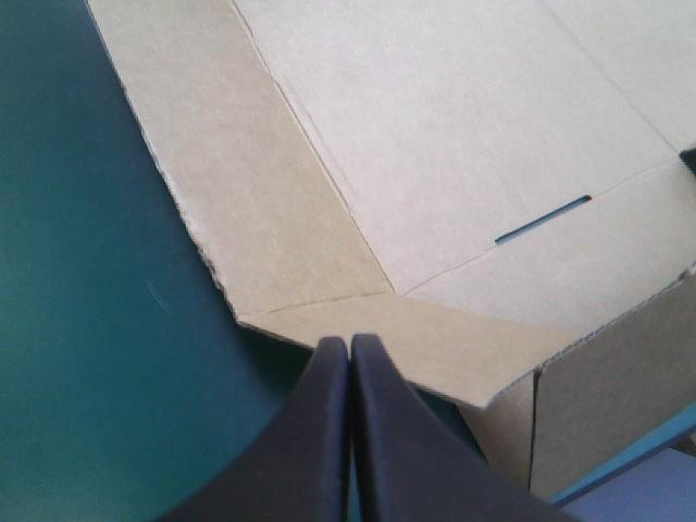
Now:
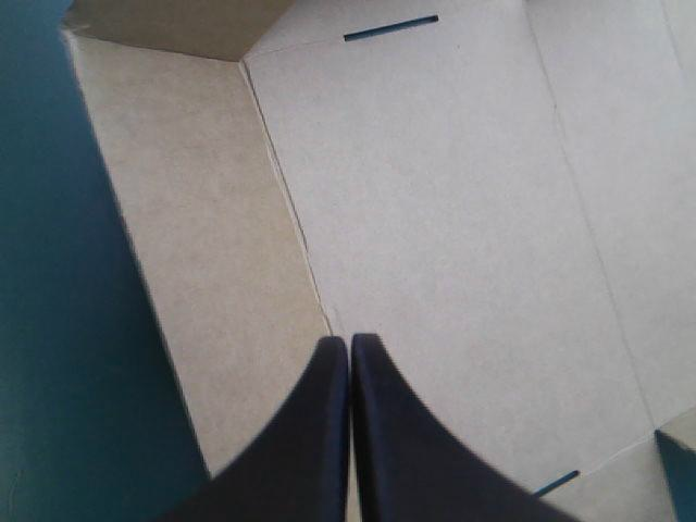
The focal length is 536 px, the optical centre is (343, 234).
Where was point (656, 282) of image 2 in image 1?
[630, 27]
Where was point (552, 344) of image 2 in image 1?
[523, 88]
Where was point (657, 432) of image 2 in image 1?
[681, 154]
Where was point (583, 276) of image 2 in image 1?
[541, 31]
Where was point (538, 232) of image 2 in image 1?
[480, 3]
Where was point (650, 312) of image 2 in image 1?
[633, 53]
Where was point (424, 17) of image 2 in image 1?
out of view
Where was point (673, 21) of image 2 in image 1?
out of view
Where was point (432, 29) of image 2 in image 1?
out of view
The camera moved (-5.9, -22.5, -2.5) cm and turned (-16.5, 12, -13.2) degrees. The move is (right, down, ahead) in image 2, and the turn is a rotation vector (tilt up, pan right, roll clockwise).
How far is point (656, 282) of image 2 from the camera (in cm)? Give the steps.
In image 1: (630, 27)
Lens distortion: small
Corrected for the turn = (630, 27) rotated by (16.5, -12, 13.2) degrees = (586, -77)
Parallax in y = -77 − 282 = -359 px
Pixels from centre = -77 − 234 = -311 px
Depth = (focal length × move down − pixels from centre × move ahead) / parallax = (536 × (-22.5) − (-311) × (-2.5)) / (-359) = (-12060 − 777.5) / (-359) = -12837.5 / (-359) = 35.8 cm
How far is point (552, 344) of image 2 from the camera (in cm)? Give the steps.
In image 1: (523, 88)
Lens distortion: small
Corrected for the turn = (523, 88) rotated by (16.5, -12, 13.2) degrees = (467, -45)
Parallax in y = -45 − 344 = -389 px
Pixels from centre = -45 − 234 = -279 px
Depth = (focal length × move down − pixels from centre × move ahead) / parallax = (536 × (-22.5) − (-279) × (-2.5)) / (-389) = (-12060 − 697.5) / (-389) = -12757.5 / (-389) = 32.8 cm
